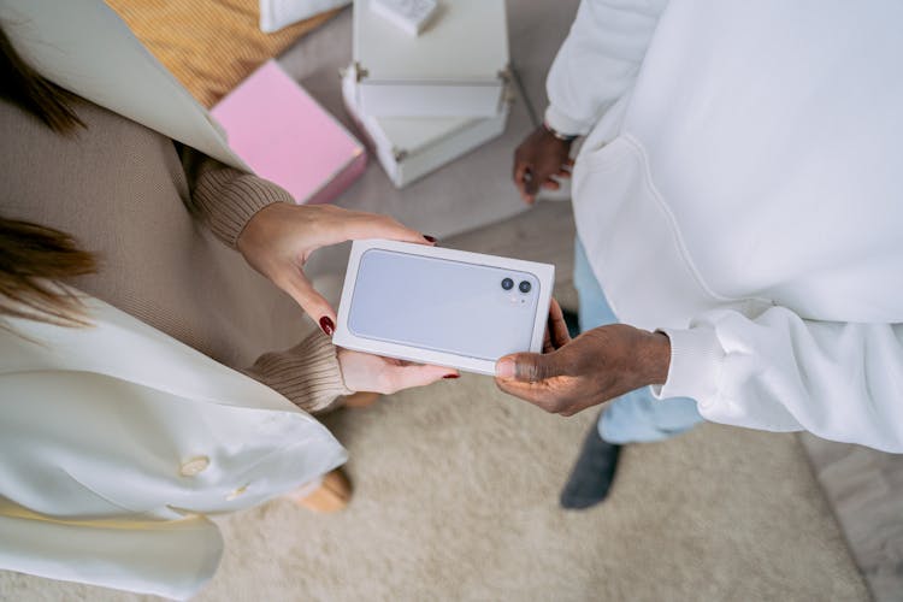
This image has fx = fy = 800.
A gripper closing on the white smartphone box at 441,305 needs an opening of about 9.5 centimetres.
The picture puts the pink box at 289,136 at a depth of 96.9 centimetres.
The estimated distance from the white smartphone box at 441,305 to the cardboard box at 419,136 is 35.1 centimetres.
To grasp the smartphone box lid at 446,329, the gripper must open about 9.6 centimetres.
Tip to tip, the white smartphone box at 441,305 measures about 17.2 centimetres.
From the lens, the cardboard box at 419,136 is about 95.5 centimetres away.
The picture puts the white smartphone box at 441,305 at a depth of 66.8 centimetres.
